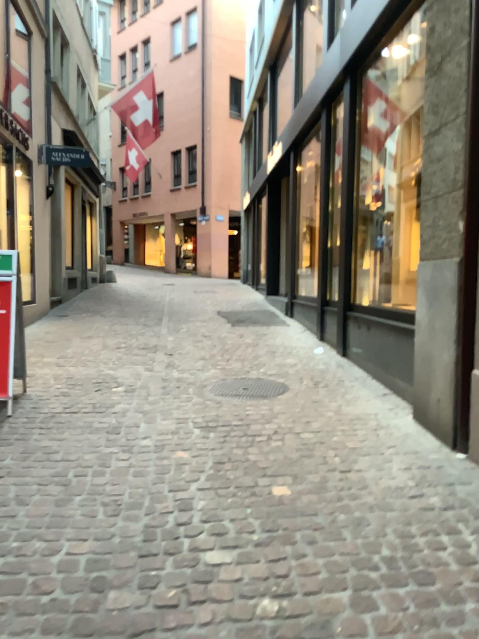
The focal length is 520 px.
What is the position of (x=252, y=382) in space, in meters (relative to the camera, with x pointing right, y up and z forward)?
(0.12, -0.62, 4.68)

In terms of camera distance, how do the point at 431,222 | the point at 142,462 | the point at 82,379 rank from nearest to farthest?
the point at 142,462 < the point at 431,222 < the point at 82,379

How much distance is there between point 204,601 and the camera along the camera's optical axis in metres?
1.87

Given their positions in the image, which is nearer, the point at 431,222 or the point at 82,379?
the point at 431,222

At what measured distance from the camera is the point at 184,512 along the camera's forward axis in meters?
2.46

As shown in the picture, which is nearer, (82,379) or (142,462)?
(142,462)

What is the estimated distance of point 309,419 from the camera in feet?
12.2

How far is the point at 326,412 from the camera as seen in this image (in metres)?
3.87

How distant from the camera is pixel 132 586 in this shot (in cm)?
195

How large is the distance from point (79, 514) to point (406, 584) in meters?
1.45

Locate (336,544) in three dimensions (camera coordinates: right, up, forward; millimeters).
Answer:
(409, -963, 2178)

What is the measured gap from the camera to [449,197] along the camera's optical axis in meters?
3.27

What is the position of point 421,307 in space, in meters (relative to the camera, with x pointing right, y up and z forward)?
(1.22, 0.04, 3.48)

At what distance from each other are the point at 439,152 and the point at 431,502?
6.81ft

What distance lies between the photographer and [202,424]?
3639 millimetres

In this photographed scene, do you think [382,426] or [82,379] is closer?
[382,426]

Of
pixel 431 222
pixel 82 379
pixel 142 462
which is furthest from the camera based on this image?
pixel 82 379

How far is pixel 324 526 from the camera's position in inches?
91.3

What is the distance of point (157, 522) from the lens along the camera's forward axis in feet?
7.80

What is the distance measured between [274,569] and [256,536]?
231 millimetres

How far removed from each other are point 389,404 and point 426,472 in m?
1.22

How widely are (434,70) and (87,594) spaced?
3.31 metres

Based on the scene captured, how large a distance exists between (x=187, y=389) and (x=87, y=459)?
152cm
